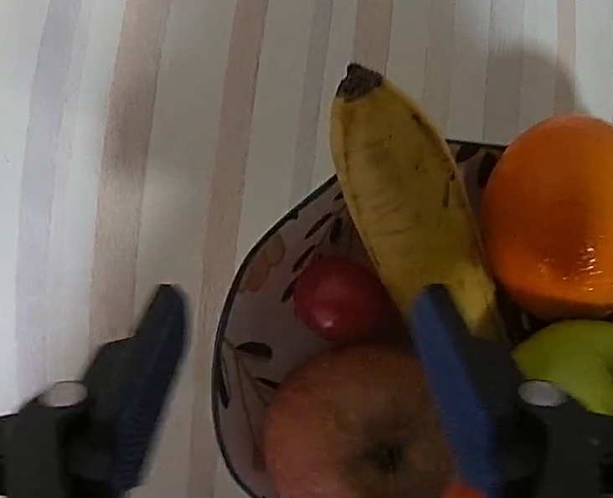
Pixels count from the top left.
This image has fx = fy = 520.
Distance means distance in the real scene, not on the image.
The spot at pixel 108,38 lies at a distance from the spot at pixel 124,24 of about 7 mm.
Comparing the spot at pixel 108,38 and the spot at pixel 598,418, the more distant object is the spot at pixel 108,38.
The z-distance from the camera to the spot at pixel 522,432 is 79 mm.
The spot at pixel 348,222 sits 169 mm from the camera.
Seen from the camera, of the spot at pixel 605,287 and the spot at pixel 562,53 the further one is the spot at pixel 562,53.
